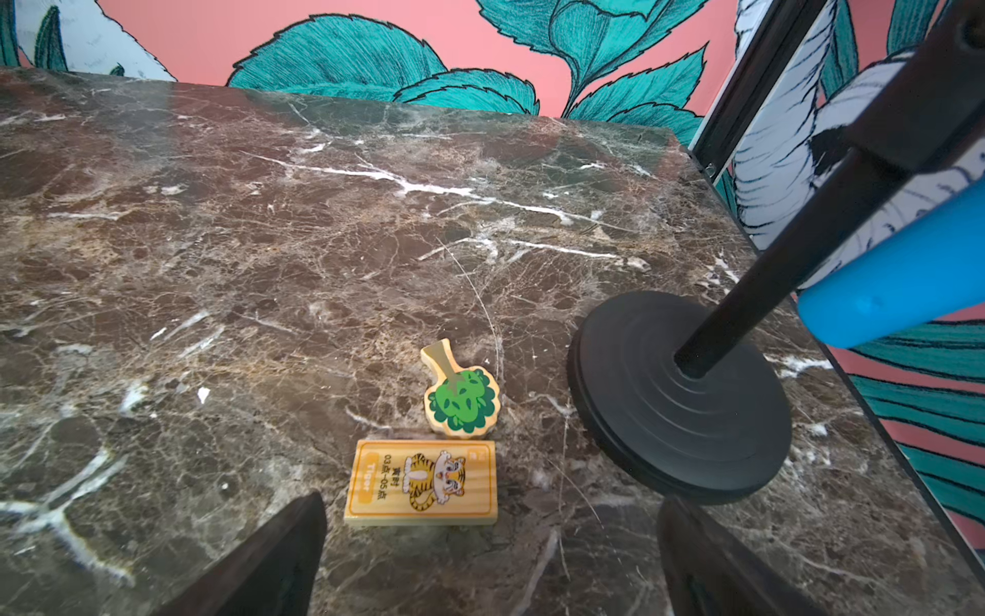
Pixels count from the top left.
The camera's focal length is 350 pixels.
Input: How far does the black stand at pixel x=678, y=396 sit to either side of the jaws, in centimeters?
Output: For the black stand at pixel x=678, y=396: 10.0 cm right.
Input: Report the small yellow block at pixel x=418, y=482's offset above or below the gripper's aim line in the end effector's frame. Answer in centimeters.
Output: In gripper coordinates, the vertical correction needed to align with the small yellow block at pixel x=418, y=482 is 3.4 cm down.
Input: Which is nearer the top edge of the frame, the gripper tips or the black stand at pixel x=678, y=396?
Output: The black stand at pixel x=678, y=396 is closer to the top edge than the gripper tips.
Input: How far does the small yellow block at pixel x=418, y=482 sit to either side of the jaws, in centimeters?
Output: For the small yellow block at pixel x=418, y=482: 3.0 cm left.
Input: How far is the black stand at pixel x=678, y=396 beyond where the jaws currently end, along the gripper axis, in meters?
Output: About 0.084 m along the axis.
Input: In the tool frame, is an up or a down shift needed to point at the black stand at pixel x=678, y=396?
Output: In gripper coordinates, the vertical direction toward the black stand at pixel x=678, y=396 is down.
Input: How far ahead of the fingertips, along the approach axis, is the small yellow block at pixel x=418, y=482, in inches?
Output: 1.5 in more.
